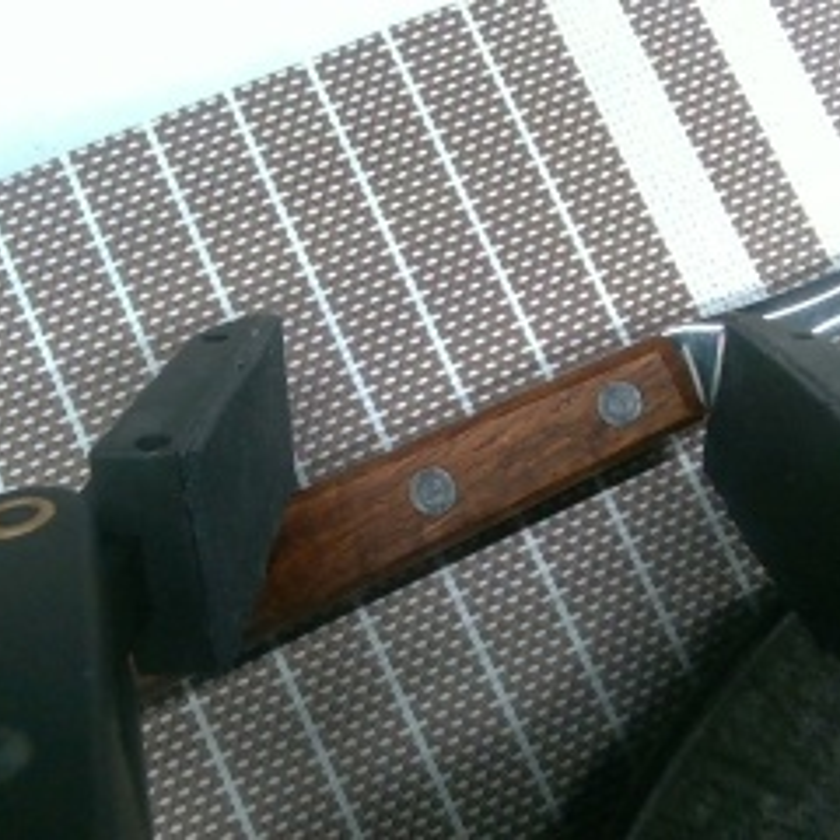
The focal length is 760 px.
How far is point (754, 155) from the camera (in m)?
0.149
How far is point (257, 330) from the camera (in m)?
0.104
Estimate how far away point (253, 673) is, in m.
0.132
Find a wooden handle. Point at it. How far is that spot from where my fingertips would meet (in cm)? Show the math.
Where the fingertips would meet: at (496, 387), depth ≈ 10.8 cm
Wooden handle: at (537, 446), depth ≈ 13.0 cm
Forward = object depth - fingertip depth = 13.0 - 10.8 = 2.2 cm
Right of the fingertips ≈ 0.8 cm
Down from the fingertips ≈ 0.9 cm
Straight-line distance = √(forward² + right² + down²) = √(2.2² + 0.8² + 0.9²) = 2.5 cm
